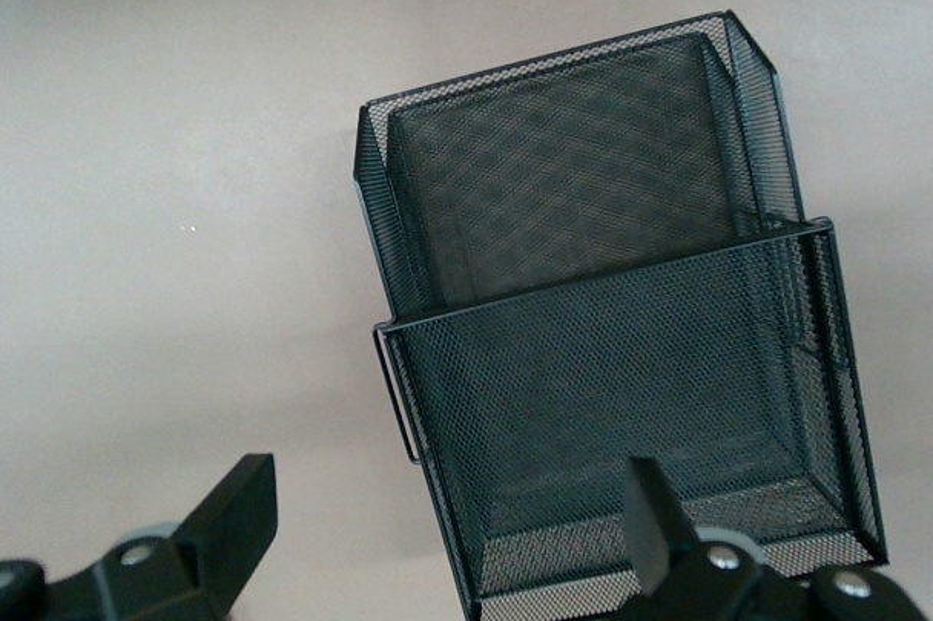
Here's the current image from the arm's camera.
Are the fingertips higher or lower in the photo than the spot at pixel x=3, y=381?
Lower
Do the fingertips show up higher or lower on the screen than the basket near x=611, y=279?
Lower
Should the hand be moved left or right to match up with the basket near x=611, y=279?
Right
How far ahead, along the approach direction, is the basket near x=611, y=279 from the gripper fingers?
161 mm
